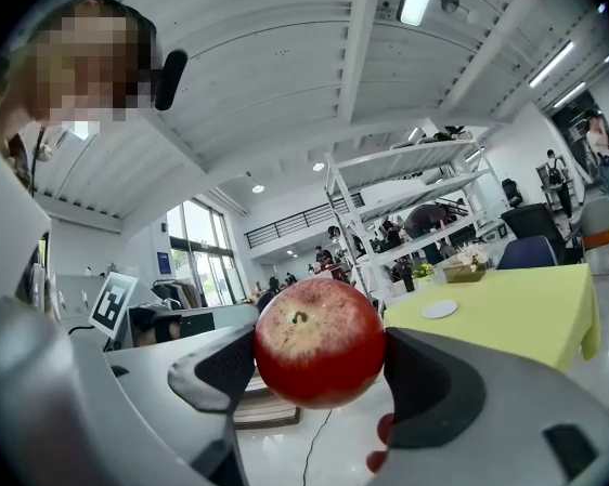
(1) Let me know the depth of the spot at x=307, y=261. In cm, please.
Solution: 729.8 cm.
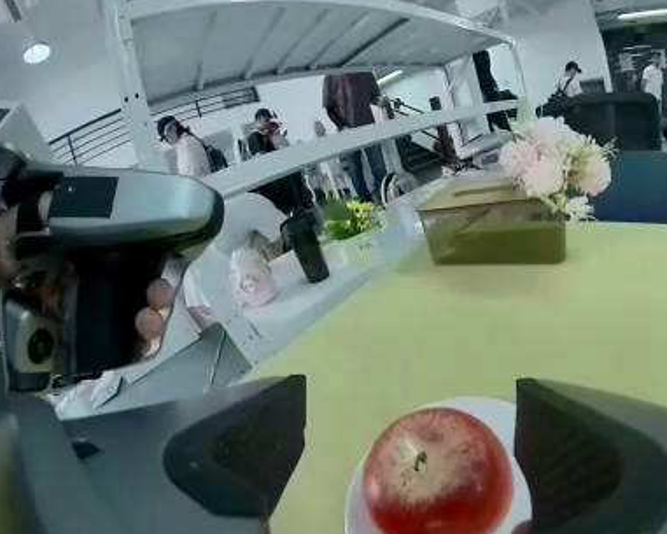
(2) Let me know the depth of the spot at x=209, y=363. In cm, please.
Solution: 145.8 cm.
